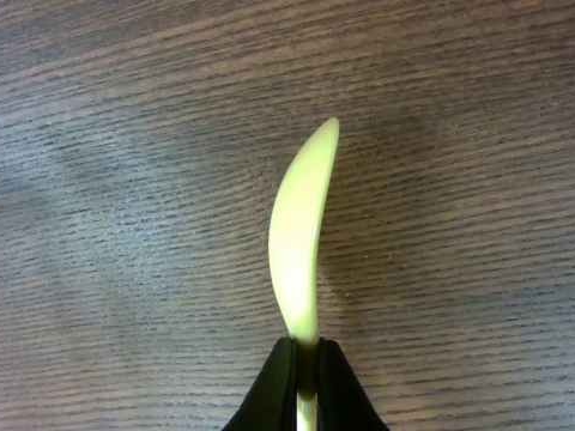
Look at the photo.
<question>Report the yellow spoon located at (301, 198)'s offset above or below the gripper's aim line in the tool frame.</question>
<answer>Up by 1.5 in</answer>
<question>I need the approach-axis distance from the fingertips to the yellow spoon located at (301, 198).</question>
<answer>Around 0.4 in</answer>
